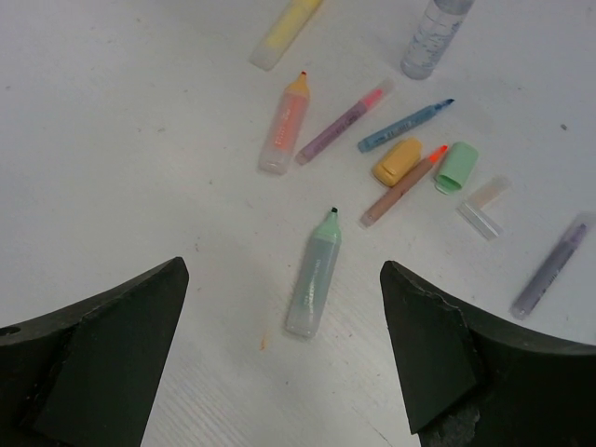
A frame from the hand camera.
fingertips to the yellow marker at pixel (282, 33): 0.277 metres
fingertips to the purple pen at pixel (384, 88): 0.255 metres
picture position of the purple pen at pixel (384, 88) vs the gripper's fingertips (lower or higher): higher
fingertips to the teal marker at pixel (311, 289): 0.127 metres
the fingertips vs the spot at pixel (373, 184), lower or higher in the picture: lower
